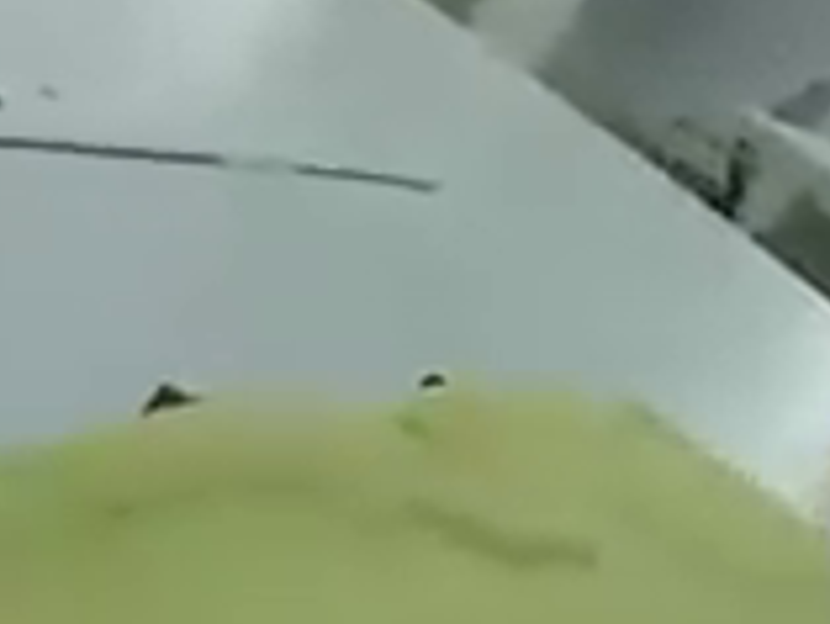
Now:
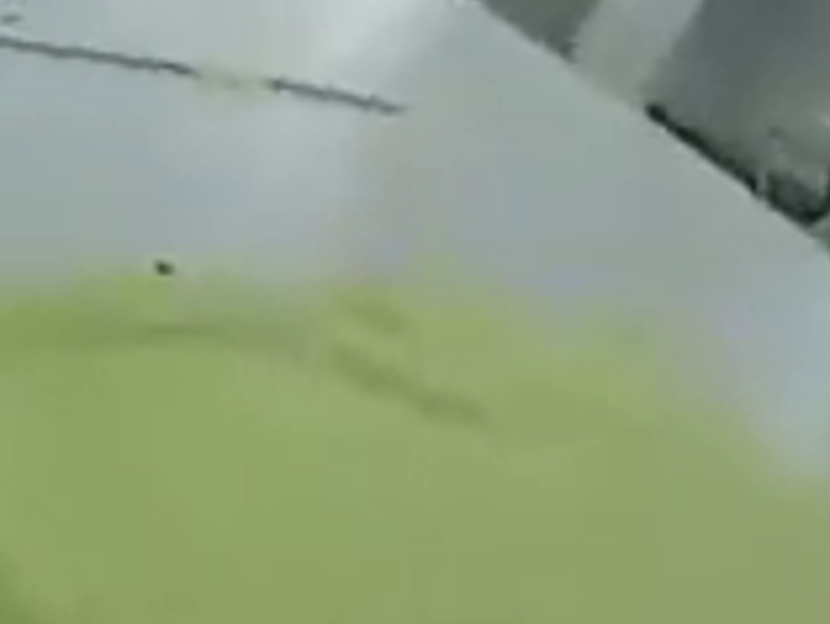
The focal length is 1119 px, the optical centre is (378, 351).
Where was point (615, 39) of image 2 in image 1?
[506, 17]
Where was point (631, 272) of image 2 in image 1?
[714, 396]
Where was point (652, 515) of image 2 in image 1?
out of view
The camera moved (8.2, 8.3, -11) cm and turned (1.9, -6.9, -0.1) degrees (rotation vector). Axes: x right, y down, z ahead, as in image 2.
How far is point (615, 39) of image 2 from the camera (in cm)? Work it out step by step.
Same point in image 1: (506, 17)
Lens distortion: too large to triangulate
Depth ≈ 454.3 cm
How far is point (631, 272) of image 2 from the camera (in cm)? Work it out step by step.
Same point in image 1: (714, 396)
Lens distortion: too large to triangulate
Depth ≈ 60.4 cm
